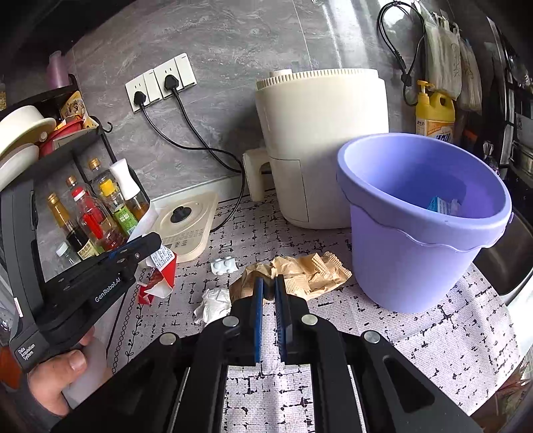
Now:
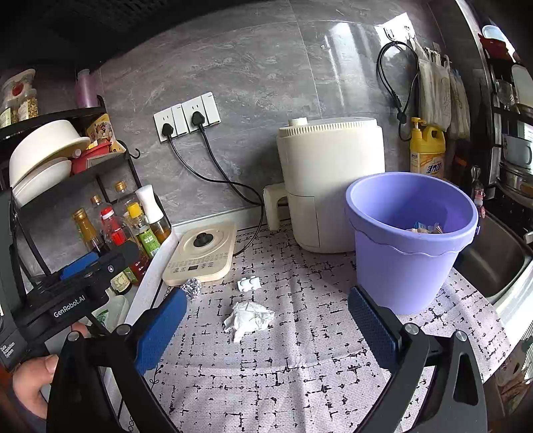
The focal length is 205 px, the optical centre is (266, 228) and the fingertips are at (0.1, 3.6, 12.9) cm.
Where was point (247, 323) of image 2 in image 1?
[217, 315]
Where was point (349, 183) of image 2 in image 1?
[343, 143]
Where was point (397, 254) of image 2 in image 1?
[411, 242]
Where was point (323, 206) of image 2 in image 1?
[311, 172]
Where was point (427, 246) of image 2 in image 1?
[451, 234]
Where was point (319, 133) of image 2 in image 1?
[304, 81]
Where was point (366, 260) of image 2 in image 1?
[365, 244]
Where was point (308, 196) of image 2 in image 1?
[292, 159]
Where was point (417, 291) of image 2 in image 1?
[429, 288]
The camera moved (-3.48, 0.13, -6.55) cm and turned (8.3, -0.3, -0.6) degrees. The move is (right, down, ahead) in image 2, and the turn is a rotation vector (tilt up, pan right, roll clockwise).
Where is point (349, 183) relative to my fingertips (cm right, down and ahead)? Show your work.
Match in image 1: (343, 143)
Lens distortion: too large to triangulate
Estimated depth ~ 31.5 cm
Right of the camera ~ 13.9 cm
Down from the camera ~ -7.6 cm
From the fingertips = (right, down, depth) - fingertips = (13.9, -7.6, 31.5) - (0.1, 3.6, 12.9) = (13.8, -11.2, 18.6) cm
Between the fingers? no
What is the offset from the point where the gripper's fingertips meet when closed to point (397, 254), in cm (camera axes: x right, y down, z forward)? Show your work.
Match in image 1: (411, 242)
Lens distortion: too large to triangulate
Estimated depth ~ 17.9 cm
Right of the camera ~ 13.5 cm
Down from the camera ~ 2.7 cm
From the fingertips = (right, down, depth) - fingertips = (13.5, 2.7, 17.9) - (0.1, 3.6, 12.9) = (13.4, -0.9, 5.0) cm
Between the fingers? no
